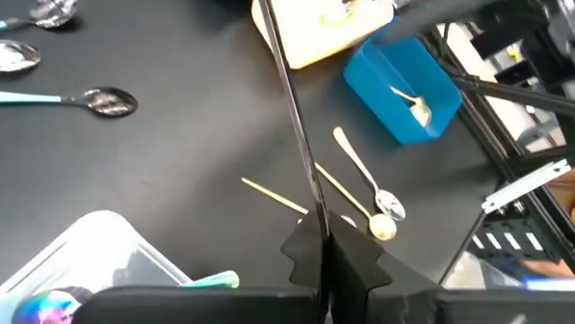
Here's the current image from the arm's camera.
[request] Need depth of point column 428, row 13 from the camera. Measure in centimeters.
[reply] 14.2cm.
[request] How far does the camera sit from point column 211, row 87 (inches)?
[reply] 16.6in.
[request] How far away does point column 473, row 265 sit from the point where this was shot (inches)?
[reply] 48.4in.
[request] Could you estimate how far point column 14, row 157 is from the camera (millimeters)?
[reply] 317mm.
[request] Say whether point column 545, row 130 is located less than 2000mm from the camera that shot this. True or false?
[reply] True.
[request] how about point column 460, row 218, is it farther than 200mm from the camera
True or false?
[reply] True.
